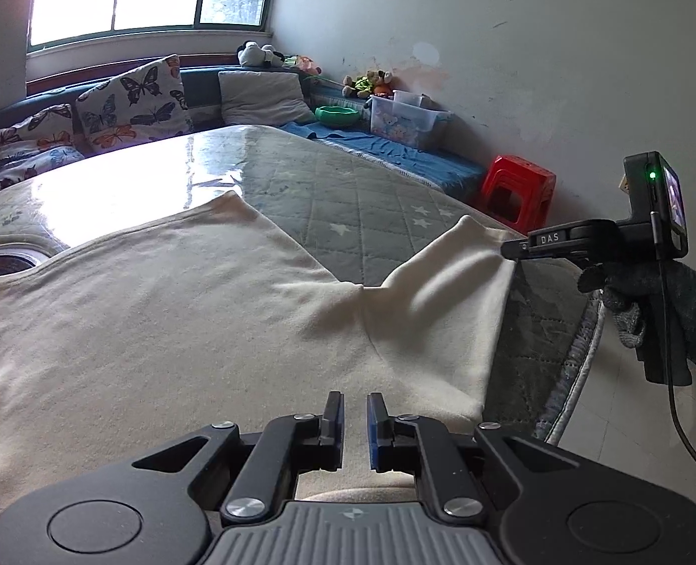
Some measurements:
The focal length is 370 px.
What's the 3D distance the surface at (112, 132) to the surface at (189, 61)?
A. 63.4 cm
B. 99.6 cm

B. 99.6 cm

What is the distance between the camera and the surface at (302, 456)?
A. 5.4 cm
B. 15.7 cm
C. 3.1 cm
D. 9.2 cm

D. 9.2 cm

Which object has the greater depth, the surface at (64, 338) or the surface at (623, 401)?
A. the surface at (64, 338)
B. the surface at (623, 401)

B. the surface at (623, 401)

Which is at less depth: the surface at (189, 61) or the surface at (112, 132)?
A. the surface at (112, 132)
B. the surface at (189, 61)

A. the surface at (112, 132)

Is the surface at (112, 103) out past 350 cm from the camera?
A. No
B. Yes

A. No

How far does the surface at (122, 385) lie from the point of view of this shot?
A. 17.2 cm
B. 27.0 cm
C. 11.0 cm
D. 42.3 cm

A. 17.2 cm

